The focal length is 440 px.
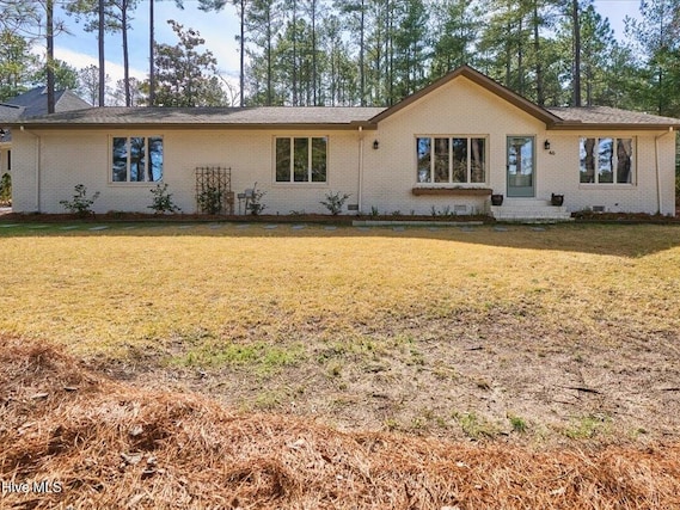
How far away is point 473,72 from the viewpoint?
12.9m

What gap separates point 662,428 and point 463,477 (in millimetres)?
1265

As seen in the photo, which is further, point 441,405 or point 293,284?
point 293,284

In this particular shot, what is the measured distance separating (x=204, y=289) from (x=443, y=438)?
11.1ft

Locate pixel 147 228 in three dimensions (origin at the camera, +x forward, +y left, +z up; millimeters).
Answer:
(10825, 4720, 642)

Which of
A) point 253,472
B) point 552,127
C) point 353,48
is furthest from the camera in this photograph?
point 353,48

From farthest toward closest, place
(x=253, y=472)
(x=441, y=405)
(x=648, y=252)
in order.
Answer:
(x=648, y=252) → (x=441, y=405) → (x=253, y=472)

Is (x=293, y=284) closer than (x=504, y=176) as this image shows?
Yes

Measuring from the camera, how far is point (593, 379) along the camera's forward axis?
294 cm

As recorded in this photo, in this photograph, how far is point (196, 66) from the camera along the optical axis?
103ft

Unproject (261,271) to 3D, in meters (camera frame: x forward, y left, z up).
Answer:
(5.78, 1.03, -0.22)

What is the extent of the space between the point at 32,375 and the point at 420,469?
6.81ft

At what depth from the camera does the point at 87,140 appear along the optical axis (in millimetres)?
13538

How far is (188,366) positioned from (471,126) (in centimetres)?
1233

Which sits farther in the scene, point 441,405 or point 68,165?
point 68,165

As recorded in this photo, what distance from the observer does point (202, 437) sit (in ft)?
6.75

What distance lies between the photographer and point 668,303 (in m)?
4.44

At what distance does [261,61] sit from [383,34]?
9071mm

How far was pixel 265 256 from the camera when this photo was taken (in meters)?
6.92

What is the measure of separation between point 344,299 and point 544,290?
2183mm

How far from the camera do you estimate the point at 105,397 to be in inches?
91.9

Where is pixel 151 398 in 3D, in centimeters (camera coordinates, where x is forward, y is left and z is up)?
(235, 100, -76)

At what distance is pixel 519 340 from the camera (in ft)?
11.8
